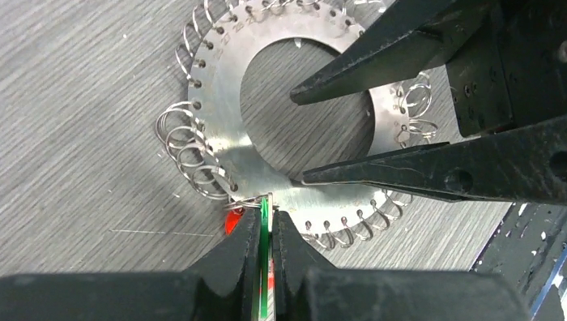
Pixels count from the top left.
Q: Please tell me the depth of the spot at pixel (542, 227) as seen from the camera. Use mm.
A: roughly 268 mm
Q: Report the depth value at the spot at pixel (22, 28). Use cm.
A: roughly 16.0 cm
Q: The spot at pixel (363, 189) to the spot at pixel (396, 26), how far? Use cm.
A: roughly 10.5 cm
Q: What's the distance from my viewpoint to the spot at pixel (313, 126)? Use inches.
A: roughly 8.2 in
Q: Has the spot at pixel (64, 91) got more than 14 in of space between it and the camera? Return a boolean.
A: false
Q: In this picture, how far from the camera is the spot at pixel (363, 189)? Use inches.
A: roughly 8.3 in
